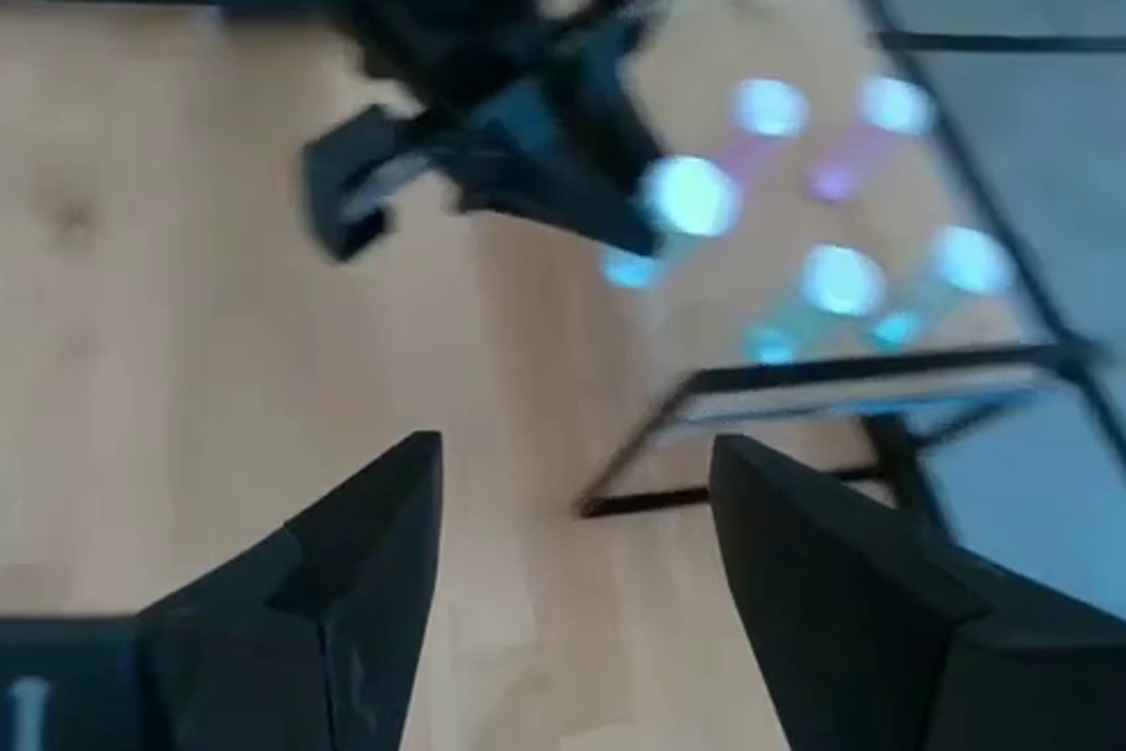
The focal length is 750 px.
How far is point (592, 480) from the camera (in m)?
0.45
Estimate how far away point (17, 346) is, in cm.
42.8
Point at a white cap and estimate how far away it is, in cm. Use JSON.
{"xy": [839, 272], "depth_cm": 28.2}
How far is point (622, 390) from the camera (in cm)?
48.2
